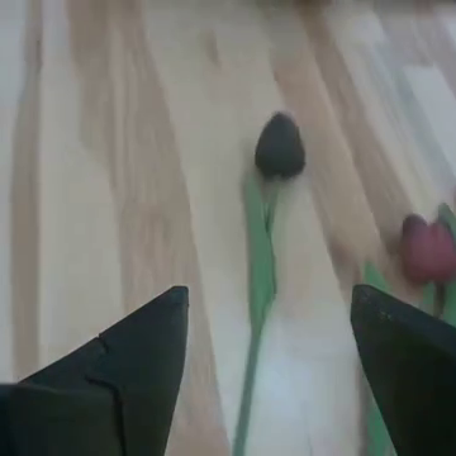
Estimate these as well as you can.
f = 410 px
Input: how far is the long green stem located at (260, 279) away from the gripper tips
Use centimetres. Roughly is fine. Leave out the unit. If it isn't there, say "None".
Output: 14
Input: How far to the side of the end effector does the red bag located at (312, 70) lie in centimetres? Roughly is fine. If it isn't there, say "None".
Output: None
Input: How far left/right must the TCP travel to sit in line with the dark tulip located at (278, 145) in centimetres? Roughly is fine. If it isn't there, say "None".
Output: right 2
